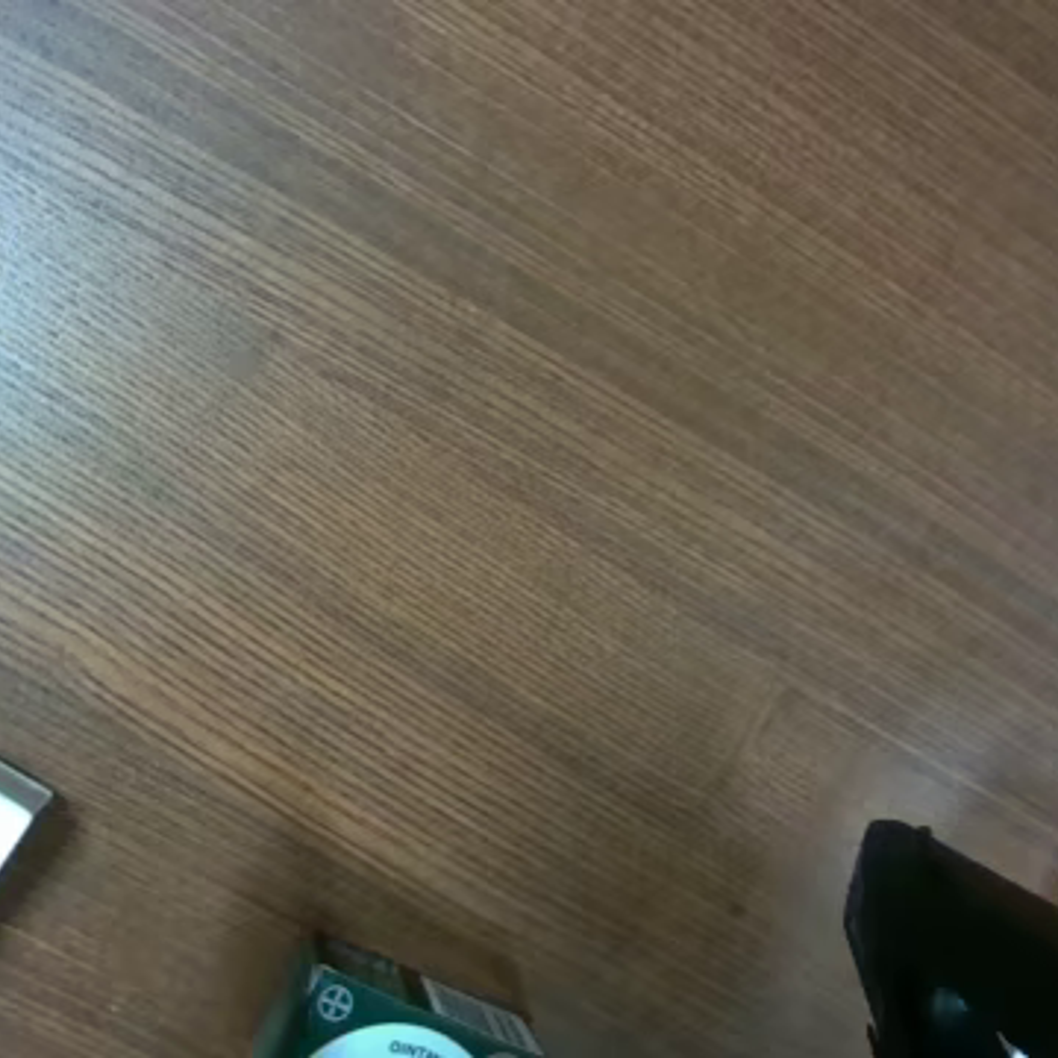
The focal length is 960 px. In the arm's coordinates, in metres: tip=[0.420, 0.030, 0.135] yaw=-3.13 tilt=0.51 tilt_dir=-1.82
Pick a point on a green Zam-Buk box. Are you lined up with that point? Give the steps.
Green Zam-Buk box: at (357, 1009)
Spot straight below the gripper: (310, 684)
Gap right in the image ≈ 0.009 m
Gap up in the image ≈ -0.069 m
Image right, in the arm's axes = (cos(yaw), sin(yaw)) = (cos(-3.13), sin(-3.13)) = (-1.000, -0.012)
Image up, in the arm's axes = (-sin(yaw), cos(yaw)) = (0.012, -1.000)
Move = gap right × image right + gap up × image up = 0.009 × (-1.000, -0.012) + (-0.069) × (0.012, -1.000) = (-0.010, 0.069) m
Target = tip + move = (0.420, 0.030) + (-0.010, 0.069) = (0.410, 0.099) m
Distance to move = √((-0.010)² + 0.069²) = 0.070 m
Lined up (within 0.02 m)? 0.070 ≥ 0.02, so no
